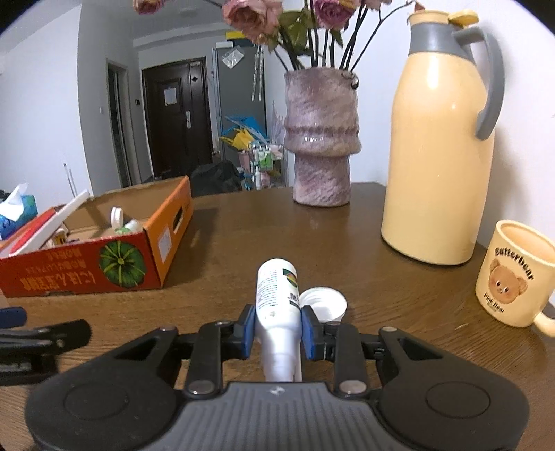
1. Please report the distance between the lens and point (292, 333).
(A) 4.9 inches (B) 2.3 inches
A
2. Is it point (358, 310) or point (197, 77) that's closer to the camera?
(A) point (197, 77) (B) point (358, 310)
B
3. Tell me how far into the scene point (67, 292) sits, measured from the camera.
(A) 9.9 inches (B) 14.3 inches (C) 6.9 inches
A
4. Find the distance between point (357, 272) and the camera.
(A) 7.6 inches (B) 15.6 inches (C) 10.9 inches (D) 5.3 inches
C
